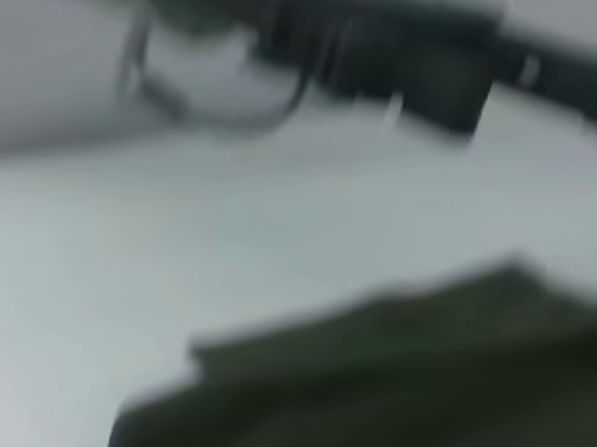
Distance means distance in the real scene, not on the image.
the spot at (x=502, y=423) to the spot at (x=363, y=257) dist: 175 mm
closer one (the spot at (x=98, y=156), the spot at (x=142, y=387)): the spot at (x=142, y=387)
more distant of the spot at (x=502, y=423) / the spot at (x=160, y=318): the spot at (x=160, y=318)
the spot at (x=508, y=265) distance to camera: 633 mm
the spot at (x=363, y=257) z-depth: 660 mm
